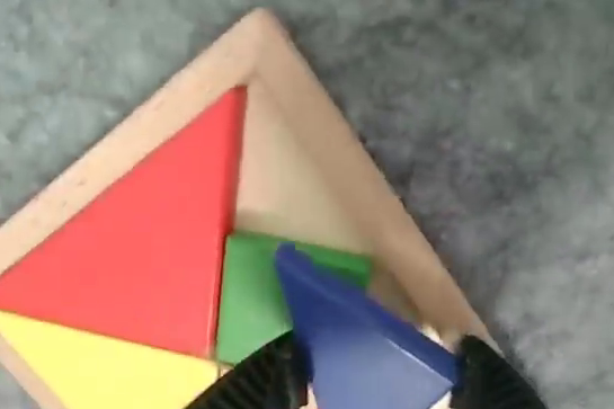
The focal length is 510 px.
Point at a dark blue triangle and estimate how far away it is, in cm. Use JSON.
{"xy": [366, 357], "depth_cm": 11.5}
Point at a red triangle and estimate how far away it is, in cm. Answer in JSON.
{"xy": [135, 257], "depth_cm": 13.7}
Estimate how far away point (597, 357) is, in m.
0.129
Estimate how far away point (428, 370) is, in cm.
11.1
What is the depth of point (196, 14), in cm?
12.4
